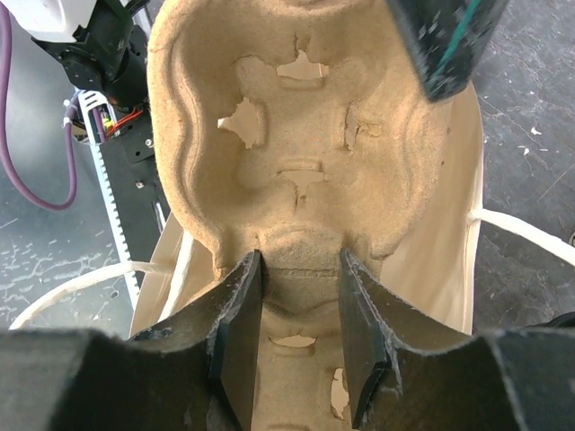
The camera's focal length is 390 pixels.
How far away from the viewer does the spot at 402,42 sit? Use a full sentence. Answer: The distance between the lens and the spot at 402,42 is 11.2 cm.
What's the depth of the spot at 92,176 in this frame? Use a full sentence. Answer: The depth of the spot at 92,176 is 50.5 cm.
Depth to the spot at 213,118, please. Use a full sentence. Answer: The distance from the camera to the spot at 213,118 is 14.4 cm.
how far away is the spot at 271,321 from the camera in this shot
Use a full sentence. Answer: Looking through the camera, the spot at 271,321 is about 15.5 cm away.
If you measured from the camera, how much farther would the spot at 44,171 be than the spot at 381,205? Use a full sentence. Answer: The spot at 44,171 sits deeper in the scene than the spot at 381,205, by 37.4 cm.
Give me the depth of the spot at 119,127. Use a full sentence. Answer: The camera sees the spot at 119,127 at a depth of 50.3 cm.
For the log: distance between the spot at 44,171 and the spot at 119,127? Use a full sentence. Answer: The straight-line distance between the spot at 44,171 and the spot at 119,127 is 12.0 cm.
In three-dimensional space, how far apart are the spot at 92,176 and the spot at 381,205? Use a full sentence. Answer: The spot at 92,176 and the spot at 381,205 sit about 45.9 cm from each other.
